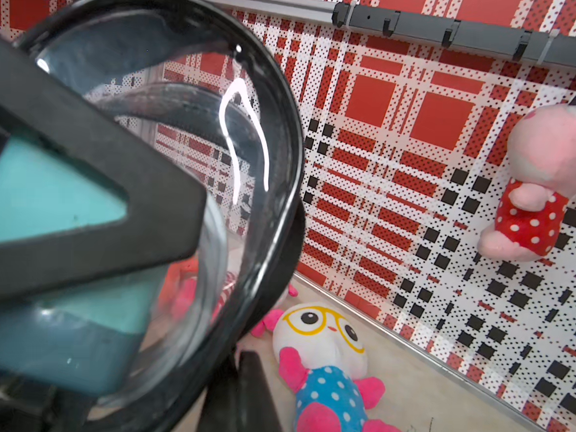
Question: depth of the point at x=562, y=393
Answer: From the viewpoint of this photo, the point at x=562, y=393 is 57.9 cm away.

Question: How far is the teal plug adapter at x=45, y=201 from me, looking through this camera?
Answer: The teal plug adapter at x=45, y=201 sits 5.3 cm from the camera.

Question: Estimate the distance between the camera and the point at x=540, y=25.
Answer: The point at x=540, y=25 appears at a camera distance of 47.4 cm.

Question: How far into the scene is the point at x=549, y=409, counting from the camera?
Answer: The z-distance from the camera to the point at x=549, y=409 is 58.9 cm.

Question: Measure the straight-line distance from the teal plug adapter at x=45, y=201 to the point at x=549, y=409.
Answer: Measured in 3D, the distance from the teal plug adapter at x=45, y=201 to the point at x=549, y=409 is 73.7 cm.

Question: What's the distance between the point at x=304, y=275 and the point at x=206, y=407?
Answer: A straight line from the point at x=304, y=275 to the point at x=206, y=407 would be 67.3 cm long.

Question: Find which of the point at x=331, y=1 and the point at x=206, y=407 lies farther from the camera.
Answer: From the camera's viewpoint, the farther of the point at x=331, y=1 and the point at x=206, y=407 is the point at x=331, y=1.

